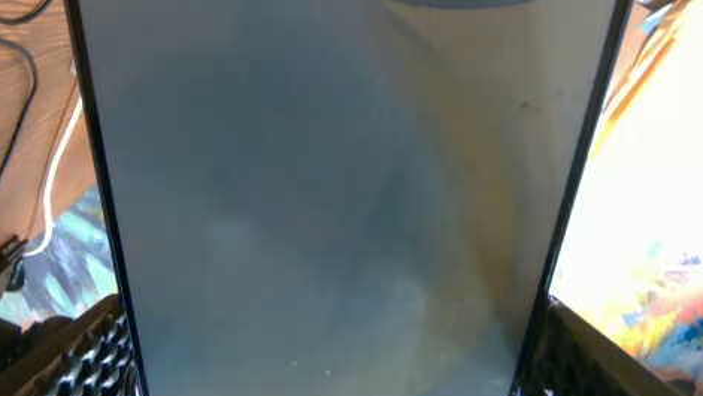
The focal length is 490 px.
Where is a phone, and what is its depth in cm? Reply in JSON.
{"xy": [347, 36], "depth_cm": 6.5}
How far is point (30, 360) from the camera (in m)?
0.066
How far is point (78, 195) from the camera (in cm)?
84.3
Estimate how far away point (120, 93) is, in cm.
7.0
